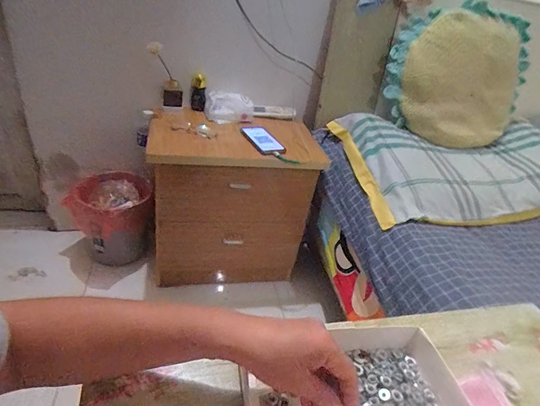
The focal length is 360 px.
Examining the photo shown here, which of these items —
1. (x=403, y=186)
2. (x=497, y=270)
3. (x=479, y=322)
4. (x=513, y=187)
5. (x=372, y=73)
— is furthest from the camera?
(x=372, y=73)

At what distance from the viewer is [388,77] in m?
1.064

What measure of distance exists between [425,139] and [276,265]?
0.556 metres

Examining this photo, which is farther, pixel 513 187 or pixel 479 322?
pixel 513 187

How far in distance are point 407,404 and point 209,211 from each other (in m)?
0.665

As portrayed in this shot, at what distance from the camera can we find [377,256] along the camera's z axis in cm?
76.1

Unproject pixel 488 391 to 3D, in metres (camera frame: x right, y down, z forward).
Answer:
(0.233, 0.201, 0.380)

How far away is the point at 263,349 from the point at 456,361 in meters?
0.264

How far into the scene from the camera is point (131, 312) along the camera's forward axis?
306 millimetres

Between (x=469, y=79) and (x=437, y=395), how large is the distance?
996mm

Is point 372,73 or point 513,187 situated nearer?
point 513,187

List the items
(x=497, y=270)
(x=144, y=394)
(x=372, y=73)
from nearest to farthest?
1. (x=144, y=394)
2. (x=497, y=270)
3. (x=372, y=73)

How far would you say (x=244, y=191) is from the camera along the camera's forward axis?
91.3 centimetres

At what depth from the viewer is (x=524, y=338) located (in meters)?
0.467

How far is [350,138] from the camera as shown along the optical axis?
0.976m

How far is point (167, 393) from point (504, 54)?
4.337ft

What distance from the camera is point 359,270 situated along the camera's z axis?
0.808 m

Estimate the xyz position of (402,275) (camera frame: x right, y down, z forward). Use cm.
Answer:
(26.3, 14.4, 70.4)

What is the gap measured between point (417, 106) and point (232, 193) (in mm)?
590

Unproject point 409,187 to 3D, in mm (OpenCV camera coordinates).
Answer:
(327, -36, 832)

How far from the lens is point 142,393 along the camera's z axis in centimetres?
33.2

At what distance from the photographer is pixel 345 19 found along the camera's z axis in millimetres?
1181

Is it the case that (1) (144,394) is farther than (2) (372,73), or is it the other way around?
(2) (372,73)
